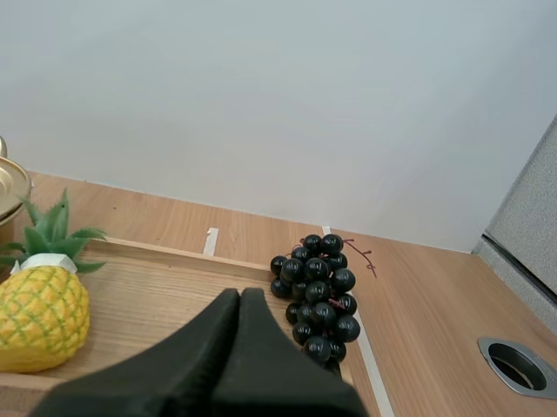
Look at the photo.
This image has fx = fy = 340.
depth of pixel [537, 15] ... 40.0 cm
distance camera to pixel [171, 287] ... 31.8 cm
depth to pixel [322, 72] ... 41.3 cm
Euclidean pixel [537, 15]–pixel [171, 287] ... 51.8 cm
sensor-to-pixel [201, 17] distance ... 37.6 cm
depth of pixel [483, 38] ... 40.8 cm
